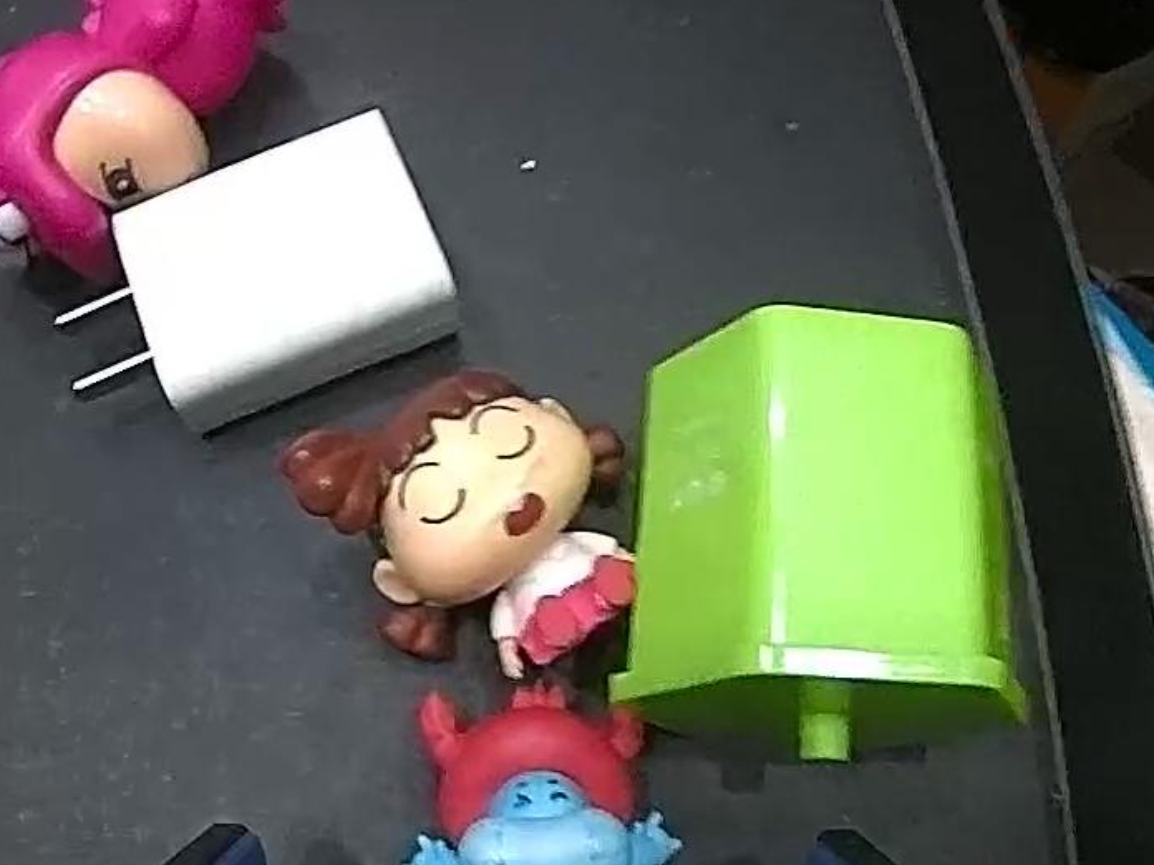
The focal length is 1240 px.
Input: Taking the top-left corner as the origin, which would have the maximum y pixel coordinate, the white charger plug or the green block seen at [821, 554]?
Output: the green block
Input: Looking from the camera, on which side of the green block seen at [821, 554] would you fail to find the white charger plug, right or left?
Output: right
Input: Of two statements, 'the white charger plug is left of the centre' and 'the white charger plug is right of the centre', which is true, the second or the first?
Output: the first
